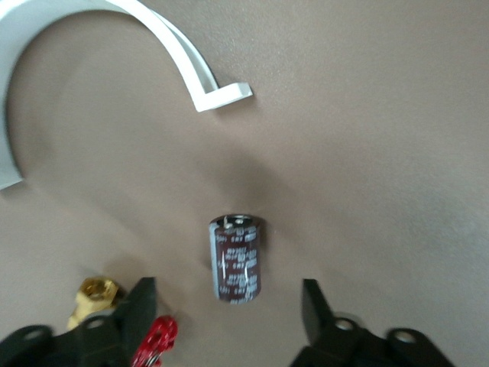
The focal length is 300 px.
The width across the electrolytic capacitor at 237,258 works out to 28 millimeters.
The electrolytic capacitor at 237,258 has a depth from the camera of 168 millimeters.
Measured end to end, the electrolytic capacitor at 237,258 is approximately 53 millimeters.
